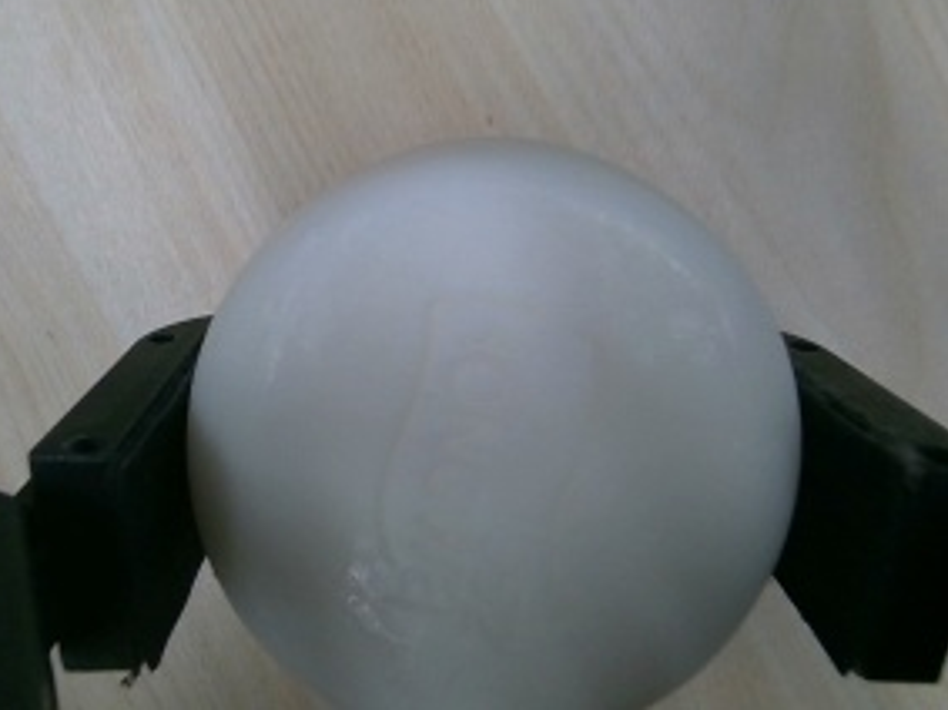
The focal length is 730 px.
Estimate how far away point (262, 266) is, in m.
0.07
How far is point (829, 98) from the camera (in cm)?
13.2
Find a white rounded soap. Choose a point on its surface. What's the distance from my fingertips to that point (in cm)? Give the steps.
Where the fingertips would meet: at (454, 363), depth ≈ 11.2 cm
White rounded soap: at (494, 403), depth ≈ 6.6 cm
Forward = object depth − fingertip depth = 6.6 − 11.2 = -4.6 cm
Right of the fingertips ≈ 0.0 cm
Down from the fingertips ≈ 0.0 cm
Straight-line distance = √(forward² + right² + down²) = √((-4.6)² + 0.0² + 0.0²) = 4.6 cm
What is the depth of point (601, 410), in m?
0.07
